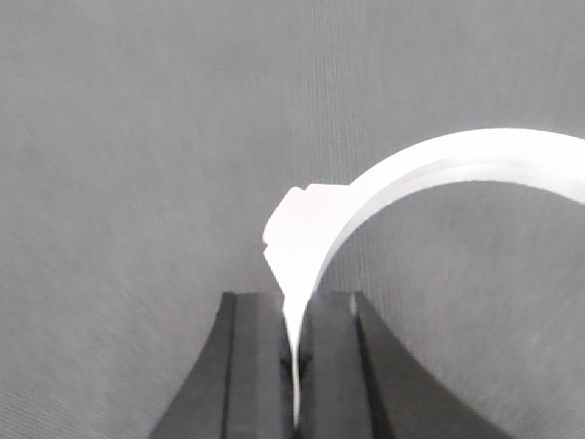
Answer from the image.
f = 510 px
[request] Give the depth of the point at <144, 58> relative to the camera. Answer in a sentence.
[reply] The point at <144, 58> sits about 0.334 m away.
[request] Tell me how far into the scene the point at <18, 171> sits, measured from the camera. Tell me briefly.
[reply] About 0.295 m from the camera.
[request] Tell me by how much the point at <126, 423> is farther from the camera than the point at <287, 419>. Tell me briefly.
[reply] By about 0.136 m.
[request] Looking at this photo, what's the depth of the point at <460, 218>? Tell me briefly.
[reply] About 0.258 m from the camera.
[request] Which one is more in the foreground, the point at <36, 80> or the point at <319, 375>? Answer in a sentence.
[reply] Pretty sure it's the point at <319, 375>.
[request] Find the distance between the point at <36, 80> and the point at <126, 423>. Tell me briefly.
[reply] About 0.227 m.
